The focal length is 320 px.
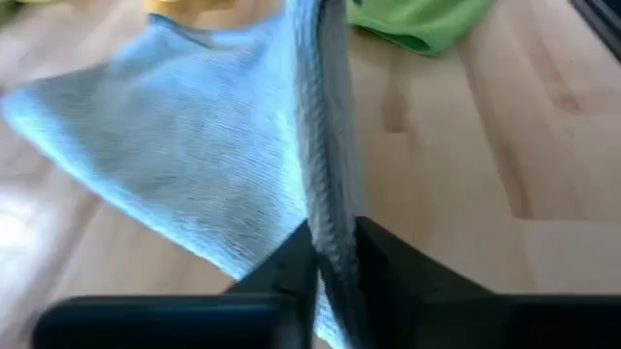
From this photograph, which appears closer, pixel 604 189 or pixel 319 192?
pixel 319 192

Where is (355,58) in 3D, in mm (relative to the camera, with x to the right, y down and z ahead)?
(33, -90, 238)

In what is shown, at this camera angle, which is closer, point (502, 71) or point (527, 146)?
point (527, 146)

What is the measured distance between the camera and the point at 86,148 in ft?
0.633

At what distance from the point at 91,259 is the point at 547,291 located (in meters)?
0.214

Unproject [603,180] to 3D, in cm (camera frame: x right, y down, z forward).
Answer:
(14.7, 0.2, 15.7)

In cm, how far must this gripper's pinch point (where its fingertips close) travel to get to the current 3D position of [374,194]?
6.1

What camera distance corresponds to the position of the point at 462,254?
142 mm

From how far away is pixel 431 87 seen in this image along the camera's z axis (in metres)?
0.210

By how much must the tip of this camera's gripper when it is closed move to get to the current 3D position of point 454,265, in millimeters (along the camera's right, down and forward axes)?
(53, 20, 30)

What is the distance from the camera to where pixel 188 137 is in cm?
19.5

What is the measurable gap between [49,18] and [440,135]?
0.417m

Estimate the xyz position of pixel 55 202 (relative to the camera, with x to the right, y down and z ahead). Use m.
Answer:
(-0.153, 0.015, 0.185)

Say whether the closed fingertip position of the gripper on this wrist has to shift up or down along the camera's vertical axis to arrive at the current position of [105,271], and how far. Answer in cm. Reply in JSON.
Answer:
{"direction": "down", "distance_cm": 2.8}

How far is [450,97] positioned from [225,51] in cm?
16.2

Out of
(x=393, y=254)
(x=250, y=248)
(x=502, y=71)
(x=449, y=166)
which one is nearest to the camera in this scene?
(x=393, y=254)

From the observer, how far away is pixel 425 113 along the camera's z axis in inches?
7.74

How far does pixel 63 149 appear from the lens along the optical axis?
0.196m

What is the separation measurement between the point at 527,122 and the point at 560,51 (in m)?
0.082

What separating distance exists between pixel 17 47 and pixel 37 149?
6.78 inches

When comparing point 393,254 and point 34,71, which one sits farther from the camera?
point 34,71

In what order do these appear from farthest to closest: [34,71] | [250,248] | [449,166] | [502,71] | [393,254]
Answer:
[34,71] → [502,71] → [449,166] → [250,248] → [393,254]

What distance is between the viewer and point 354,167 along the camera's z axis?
177 mm

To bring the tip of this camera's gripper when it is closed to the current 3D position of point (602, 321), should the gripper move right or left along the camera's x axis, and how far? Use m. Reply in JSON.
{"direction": "right", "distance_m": 0.023}

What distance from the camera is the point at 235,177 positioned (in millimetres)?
173

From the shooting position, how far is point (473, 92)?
0.668 ft

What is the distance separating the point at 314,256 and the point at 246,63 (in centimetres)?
18.3
